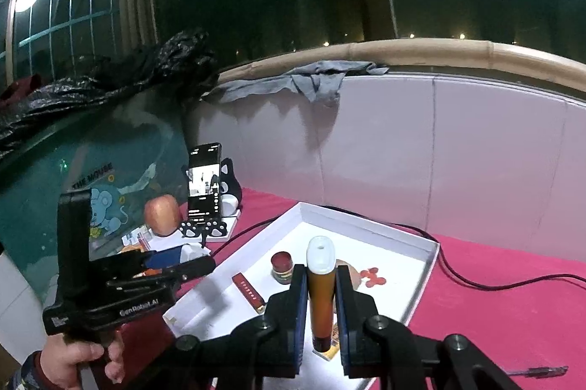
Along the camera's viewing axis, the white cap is eleven centimetres out.
